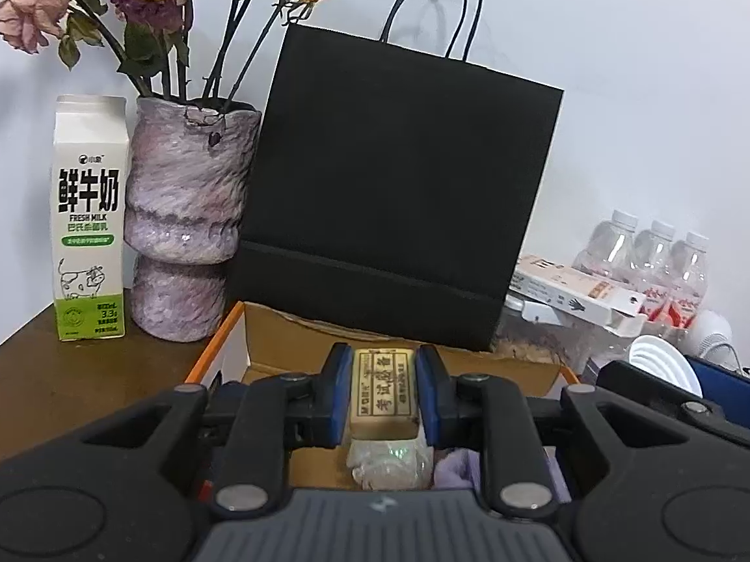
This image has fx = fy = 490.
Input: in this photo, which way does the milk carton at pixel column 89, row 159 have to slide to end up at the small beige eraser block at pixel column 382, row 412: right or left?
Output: right
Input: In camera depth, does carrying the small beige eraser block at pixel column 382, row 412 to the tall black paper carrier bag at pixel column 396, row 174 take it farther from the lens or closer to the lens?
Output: farther
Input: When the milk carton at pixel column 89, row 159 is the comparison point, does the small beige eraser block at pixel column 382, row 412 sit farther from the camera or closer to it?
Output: closer
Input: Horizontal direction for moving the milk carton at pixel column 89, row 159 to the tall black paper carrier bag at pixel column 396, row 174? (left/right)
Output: right
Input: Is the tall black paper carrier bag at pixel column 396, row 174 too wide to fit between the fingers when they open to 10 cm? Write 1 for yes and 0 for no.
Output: 1
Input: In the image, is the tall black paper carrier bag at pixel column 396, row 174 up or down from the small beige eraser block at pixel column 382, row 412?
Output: up
